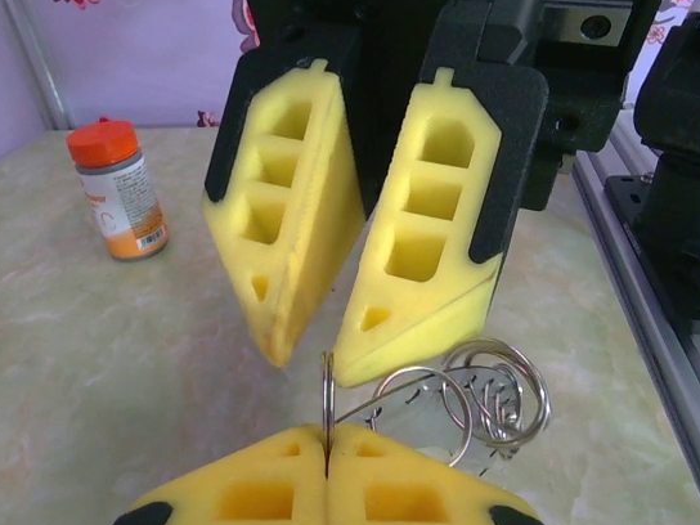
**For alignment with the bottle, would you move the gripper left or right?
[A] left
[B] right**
A

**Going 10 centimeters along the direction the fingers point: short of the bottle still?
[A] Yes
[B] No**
A

